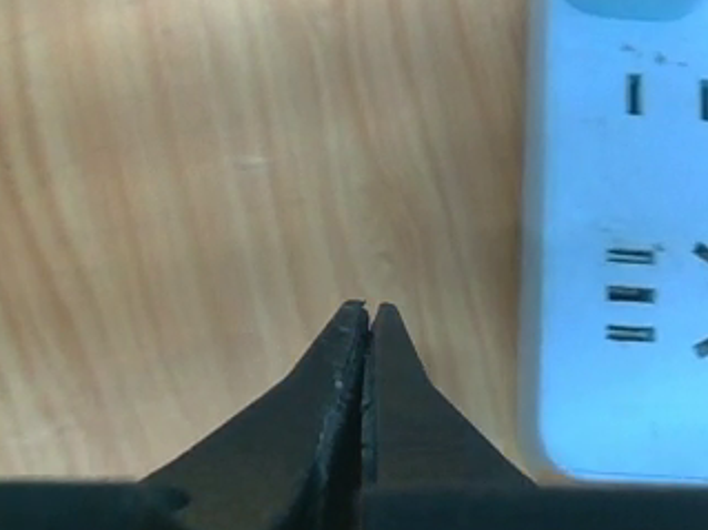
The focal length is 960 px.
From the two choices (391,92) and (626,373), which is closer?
(626,373)

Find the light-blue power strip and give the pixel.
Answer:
(673, 386)

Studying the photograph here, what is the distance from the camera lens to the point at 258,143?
18.7 cm

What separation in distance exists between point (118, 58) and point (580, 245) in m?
0.10

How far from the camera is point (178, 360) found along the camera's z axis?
179 millimetres

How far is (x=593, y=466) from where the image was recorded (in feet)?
0.49

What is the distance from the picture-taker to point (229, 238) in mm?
183

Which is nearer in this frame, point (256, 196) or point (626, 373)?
point (626, 373)

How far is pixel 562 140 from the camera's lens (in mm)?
159

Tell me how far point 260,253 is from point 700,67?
0.09 meters

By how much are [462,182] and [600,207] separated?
0.117ft

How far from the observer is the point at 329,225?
0.604 ft

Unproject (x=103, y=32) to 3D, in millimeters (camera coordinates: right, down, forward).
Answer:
(-50, -47, 191)

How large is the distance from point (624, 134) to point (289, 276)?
67mm

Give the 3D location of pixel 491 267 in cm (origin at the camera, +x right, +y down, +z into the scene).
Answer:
(2.7, 0.0, 18.3)

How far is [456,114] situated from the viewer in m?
0.19

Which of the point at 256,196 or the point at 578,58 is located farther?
the point at 256,196

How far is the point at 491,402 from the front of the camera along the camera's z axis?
7.00 inches
